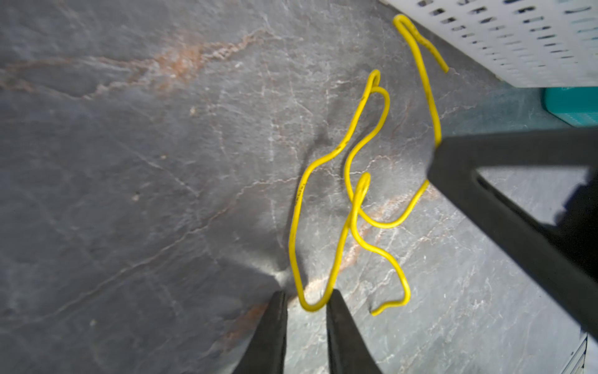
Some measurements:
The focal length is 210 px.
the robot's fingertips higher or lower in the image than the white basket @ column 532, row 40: lower
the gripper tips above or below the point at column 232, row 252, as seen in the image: below
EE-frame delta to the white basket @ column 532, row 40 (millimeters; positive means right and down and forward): (127, -102, 72)
